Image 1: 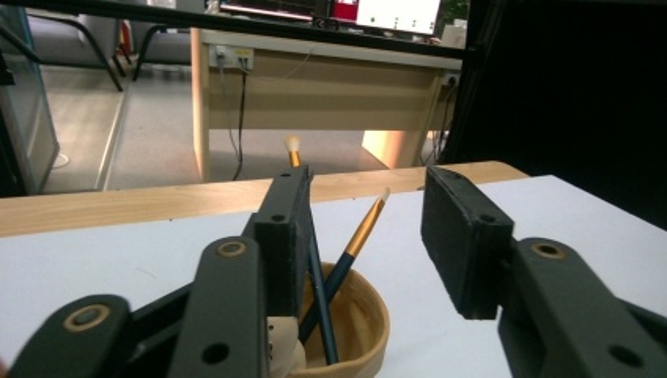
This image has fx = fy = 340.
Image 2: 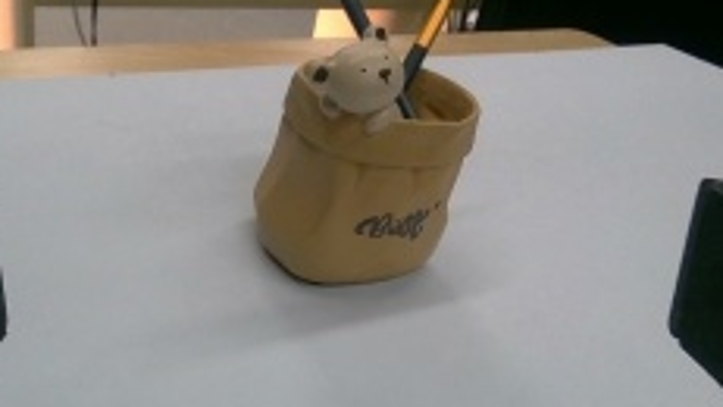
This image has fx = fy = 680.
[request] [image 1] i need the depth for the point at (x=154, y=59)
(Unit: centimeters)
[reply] 323.8
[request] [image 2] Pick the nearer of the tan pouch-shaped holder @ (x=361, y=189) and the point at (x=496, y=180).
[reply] tan pouch-shaped holder @ (x=361, y=189)
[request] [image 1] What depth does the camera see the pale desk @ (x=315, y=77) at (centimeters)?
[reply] 149.9
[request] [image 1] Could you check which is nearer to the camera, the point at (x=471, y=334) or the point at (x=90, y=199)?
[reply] point at (x=471, y=334)
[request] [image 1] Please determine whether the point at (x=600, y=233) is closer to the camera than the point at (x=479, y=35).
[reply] yes
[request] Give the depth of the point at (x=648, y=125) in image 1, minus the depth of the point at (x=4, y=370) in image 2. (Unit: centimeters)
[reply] 64.7
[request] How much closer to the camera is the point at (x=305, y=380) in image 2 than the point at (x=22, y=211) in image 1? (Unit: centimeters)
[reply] 8.6
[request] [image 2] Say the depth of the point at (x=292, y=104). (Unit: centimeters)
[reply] 26.5
